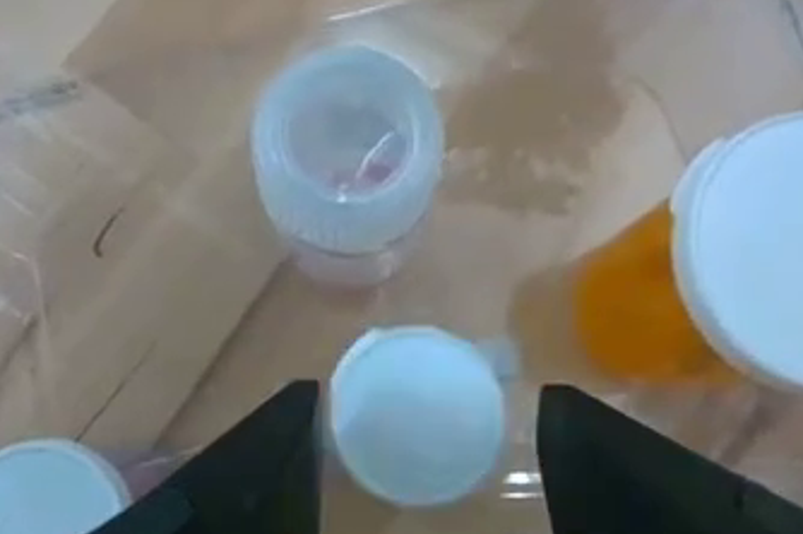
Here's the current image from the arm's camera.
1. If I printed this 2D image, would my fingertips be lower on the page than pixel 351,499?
No
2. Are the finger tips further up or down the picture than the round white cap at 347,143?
Down
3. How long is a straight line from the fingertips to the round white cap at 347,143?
Around 48 millimetres
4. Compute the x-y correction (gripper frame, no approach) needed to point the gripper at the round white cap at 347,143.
13 millimetres to the left; 32 millimetres up
